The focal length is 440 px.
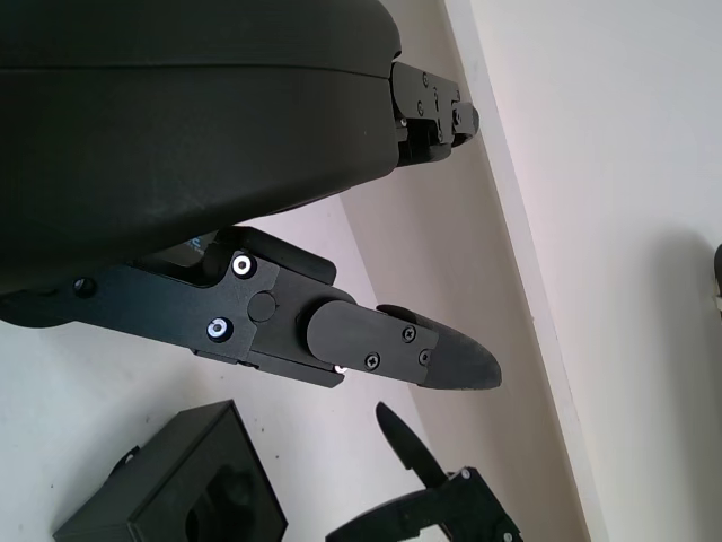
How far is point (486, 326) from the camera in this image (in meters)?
0.73

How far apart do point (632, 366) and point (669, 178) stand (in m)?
0.34

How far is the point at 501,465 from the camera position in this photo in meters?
0.82

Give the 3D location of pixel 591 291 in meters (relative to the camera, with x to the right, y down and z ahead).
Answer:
(0.392, 0.039, 0.744)

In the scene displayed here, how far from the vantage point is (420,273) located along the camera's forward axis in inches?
26.66

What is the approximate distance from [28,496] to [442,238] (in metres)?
0.57

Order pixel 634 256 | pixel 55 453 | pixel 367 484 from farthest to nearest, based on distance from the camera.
pixel 634 256
pixel 367 484
pixel 55 453

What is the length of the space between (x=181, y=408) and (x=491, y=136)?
20.38 inches

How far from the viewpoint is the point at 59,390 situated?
206mm

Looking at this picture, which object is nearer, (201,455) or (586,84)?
(201,455)

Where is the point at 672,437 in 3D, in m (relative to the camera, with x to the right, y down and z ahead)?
(0.636, 0.343, 0.890)

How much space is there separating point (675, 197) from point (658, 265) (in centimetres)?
12.0

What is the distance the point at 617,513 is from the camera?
0.91 metres

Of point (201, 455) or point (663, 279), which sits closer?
point (201, 455)

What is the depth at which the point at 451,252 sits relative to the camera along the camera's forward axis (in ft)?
2.21

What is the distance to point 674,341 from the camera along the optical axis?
82.6cm

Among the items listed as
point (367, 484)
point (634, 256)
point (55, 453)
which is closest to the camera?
point (55, 453)

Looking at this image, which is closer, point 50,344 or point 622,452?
point 50,344

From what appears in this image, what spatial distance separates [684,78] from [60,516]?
0.90 meters

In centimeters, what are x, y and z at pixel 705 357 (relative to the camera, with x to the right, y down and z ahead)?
(67.7, 17.3, 85.9)

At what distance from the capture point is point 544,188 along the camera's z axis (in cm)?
67.2

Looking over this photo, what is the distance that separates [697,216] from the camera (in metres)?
0.76

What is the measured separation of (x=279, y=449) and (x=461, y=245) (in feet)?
1.38
